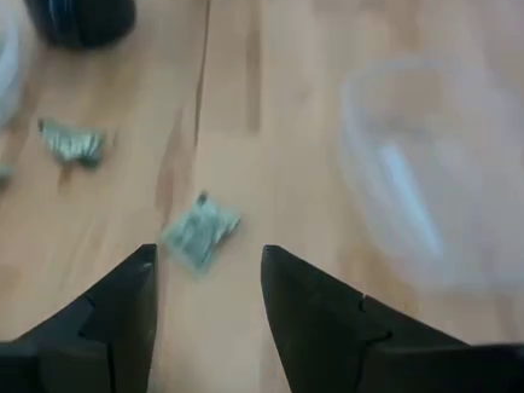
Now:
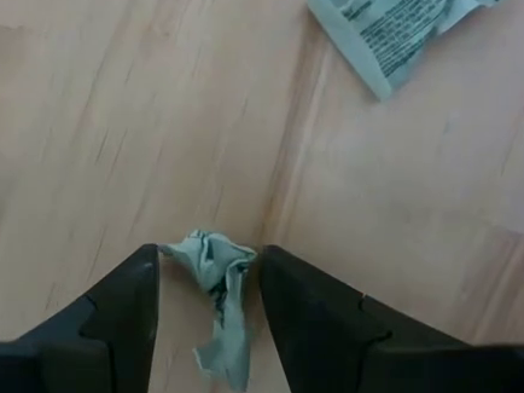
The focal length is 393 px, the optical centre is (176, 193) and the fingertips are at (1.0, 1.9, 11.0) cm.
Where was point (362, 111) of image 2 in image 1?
[192, 286]
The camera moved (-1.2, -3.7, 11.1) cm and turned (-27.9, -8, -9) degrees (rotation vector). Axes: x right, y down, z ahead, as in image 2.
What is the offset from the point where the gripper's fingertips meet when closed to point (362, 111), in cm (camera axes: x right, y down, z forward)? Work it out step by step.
Match in image 1: (192, 286)
Lens distortion: small
Corrected for the turn = (192, 286) rotated by (27.9, 8, 9) degrees = (249, 97)
Disparity in x = 249 - 362 = -113 px
Pixels from centre = 249 - 176 = 73 px
Depth = (focal length * move right - pixels from centre * move ahead) / disparity = (393 * (-1.2) - 73 * 11.1) / (-113) = (-471.6 - 810.3) / (-113) = -1281.9 / (-113) = 11.3 cm
Right of the camera = (x - centre x) * depth / focal length = (362 - 176) * 11.3 / 393 = 5.3 cm
Down from the camera = (y - centre y) * depth / focal length = (111 - 193) * 11.3 / 393 = -2.4 cm
Offset = (right, down, depth) - fingertips = (5.3, -2.4, 11.3) - (1.0, 1.9, 11.0) = (4.3, -4.3, 0.3) cm
Between the fingers? no
